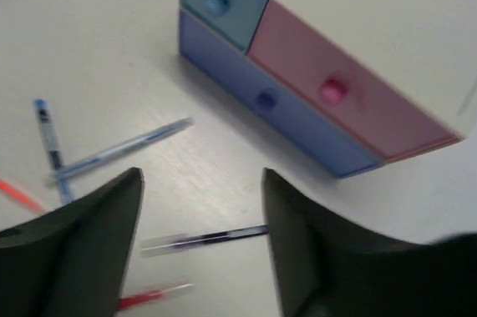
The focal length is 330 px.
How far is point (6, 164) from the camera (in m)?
0.312
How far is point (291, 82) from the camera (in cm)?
27.1
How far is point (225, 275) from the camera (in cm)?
30.9
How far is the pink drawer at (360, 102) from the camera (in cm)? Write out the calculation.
Actual size ~ 14.8 cm
Edges: (259, 27), (424, 150)
Size in pixels = sqrt((424 - 259)**2 + (150 - 27)**2) = 206 px
Distance = focal length * actual size / size in pixels = 330 * 14.8 / 206 = 23.7 cm
